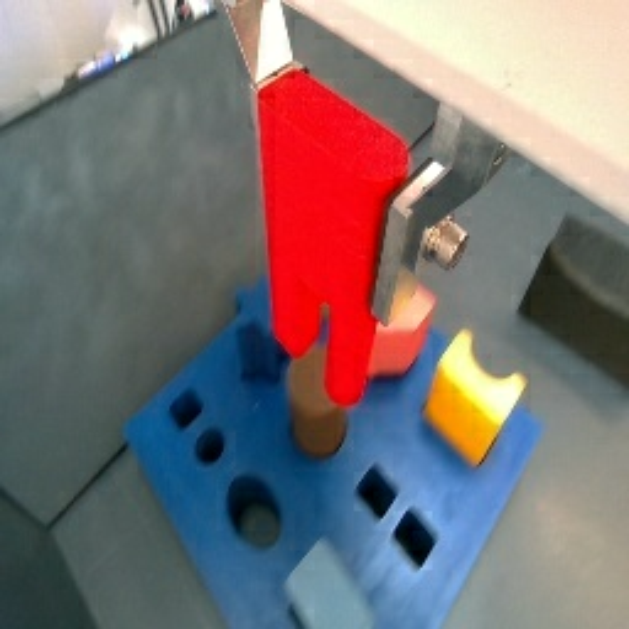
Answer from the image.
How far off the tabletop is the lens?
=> 317 mm
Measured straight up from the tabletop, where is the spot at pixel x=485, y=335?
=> 0 mm
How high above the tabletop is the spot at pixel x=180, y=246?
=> 66 mm
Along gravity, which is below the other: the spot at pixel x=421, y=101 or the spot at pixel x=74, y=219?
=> The spot at pixel x=421, y=101
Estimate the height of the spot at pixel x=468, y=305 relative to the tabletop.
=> 0 mm
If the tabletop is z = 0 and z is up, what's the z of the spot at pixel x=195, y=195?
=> 83 mm
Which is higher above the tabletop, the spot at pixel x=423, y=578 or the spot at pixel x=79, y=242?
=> The spot at pixel x=79, y=242
